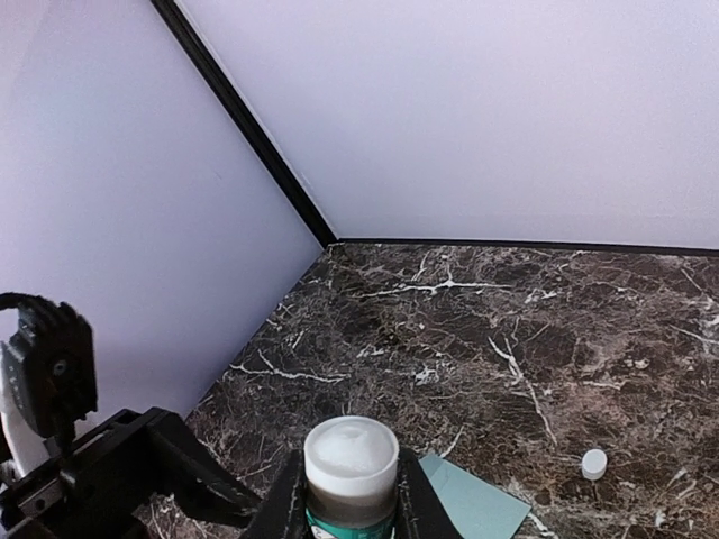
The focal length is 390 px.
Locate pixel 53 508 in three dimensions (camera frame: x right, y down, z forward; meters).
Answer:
(-0.139, 0.112, 0.120)

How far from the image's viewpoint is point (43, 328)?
0.382 ft

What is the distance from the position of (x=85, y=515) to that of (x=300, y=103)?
66.5 centimetres

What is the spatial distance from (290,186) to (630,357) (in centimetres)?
71.3

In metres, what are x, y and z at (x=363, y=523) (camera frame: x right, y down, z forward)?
(0.003, 0.057, 0.074)

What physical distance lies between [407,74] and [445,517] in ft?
1.75

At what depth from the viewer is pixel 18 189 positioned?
46.2 cm

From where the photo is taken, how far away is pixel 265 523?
61 mm

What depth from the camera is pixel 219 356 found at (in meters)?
0.74

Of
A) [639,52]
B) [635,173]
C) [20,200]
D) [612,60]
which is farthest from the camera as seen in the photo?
[20,200]

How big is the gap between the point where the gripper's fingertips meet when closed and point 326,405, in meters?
0.44

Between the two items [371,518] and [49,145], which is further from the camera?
[49,145]

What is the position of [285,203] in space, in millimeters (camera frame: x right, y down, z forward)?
(-140, -149, 842)

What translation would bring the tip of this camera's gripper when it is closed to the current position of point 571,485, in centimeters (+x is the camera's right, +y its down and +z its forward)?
(20.4, 14.5, 18.2)

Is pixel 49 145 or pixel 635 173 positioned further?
pixel 49 145

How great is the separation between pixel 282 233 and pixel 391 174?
30.3 cm

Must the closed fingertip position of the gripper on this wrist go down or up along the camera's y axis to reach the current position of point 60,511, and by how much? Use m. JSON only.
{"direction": "down", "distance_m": 0.063}

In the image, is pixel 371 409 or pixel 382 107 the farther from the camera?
pixel 382 107

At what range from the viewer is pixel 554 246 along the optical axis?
508 millimetres

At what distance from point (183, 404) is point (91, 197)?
0.43 meters

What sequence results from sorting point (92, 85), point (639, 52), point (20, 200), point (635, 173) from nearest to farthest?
point (639, 52), point (635, 173), point (20, 200), point (92, 85)

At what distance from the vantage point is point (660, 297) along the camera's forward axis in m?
0.35

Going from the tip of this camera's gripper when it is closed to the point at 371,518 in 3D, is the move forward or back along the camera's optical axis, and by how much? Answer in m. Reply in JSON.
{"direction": "back", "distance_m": 0.020}

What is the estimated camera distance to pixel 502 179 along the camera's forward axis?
1.698 ft

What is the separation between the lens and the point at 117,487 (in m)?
0.15

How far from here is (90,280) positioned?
56.1cm

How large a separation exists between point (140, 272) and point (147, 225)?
86 millimetres
